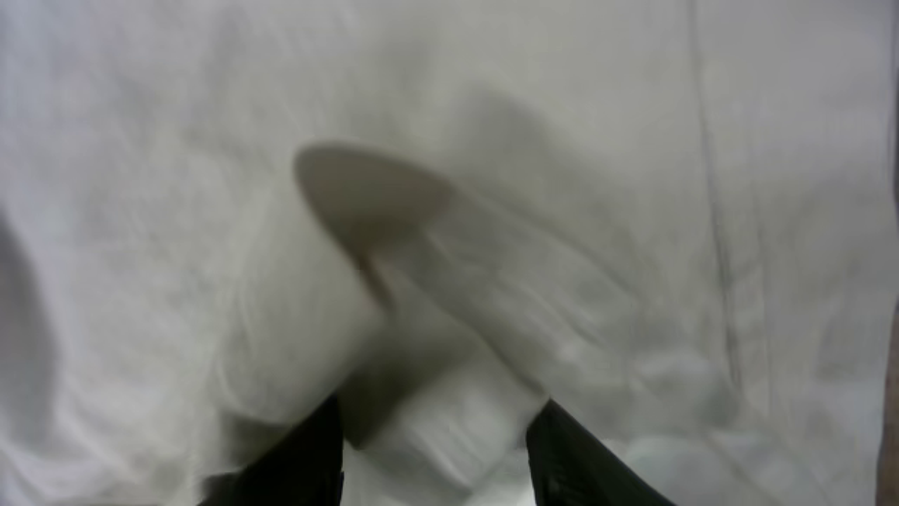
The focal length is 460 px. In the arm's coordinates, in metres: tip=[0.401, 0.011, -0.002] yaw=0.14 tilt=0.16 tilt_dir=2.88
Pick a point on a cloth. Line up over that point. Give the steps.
Cloth: at (666, 127)
Going straight down, the gripper lands at: (446, 407)
Error right in the picture ≈ 0.037 m
Error up in the picture ≈ 0.058 m
Picture right, in the arm's axes = (cos(yaw), sin(yaw)) = (cos(0.14), sin(0.14)) = (0.990, 0.140)
Picture up, in the arm's axes = (-sin(yaw), cos(yaw)) = (-0.140, 0.990)
Move = error right × picture right + error up × picture up = 0.037 × (0.990, 0.140) + 0.058 × (-0.140, 0.990) = (0.029, 0.063) m
Target = tip + move = (0.401, 0.011) + (0.029, 0.063) = (0.430, 0.074) m
Distance to move = √(0.029² + 0.063²) = 0.069 m
Already lined up (within 0.02 m)? 0.069 ≥ 0.02, so no
